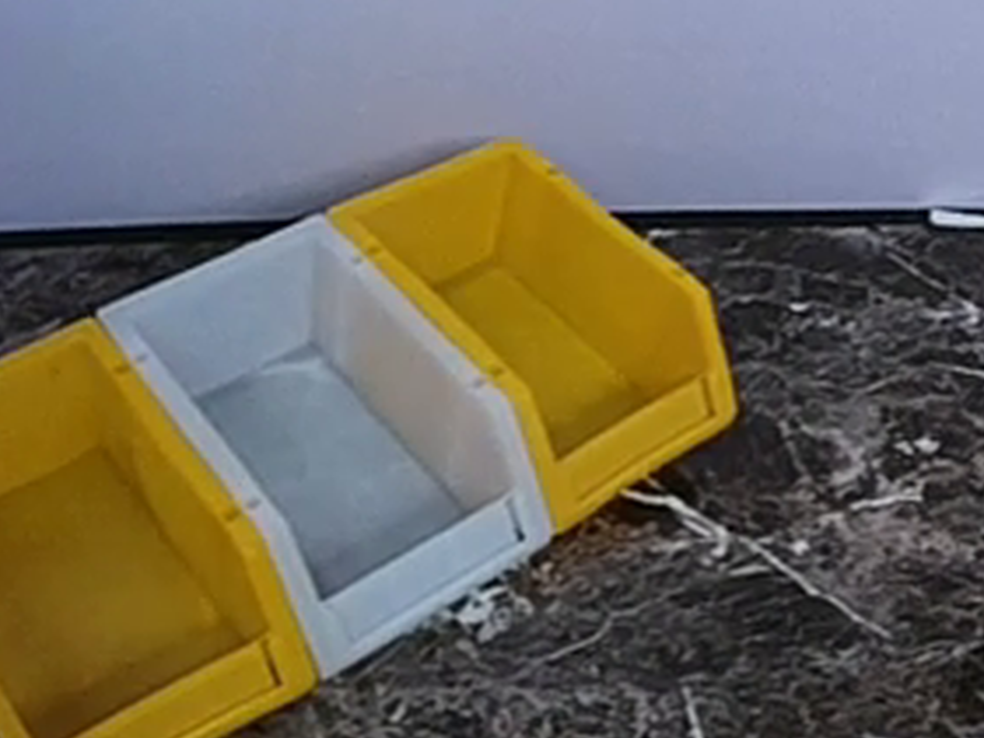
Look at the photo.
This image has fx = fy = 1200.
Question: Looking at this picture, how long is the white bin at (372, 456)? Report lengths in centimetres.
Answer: I'd put the white bin at (372, 456) at 18.3 centimetres.

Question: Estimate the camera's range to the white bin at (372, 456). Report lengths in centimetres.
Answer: Roughly 56.5 centimetres.

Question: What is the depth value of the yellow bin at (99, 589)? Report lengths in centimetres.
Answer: It's about 51.0 centimetres away.

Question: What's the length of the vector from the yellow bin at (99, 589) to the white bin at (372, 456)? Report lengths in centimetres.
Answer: 14.3 centimetres or so.

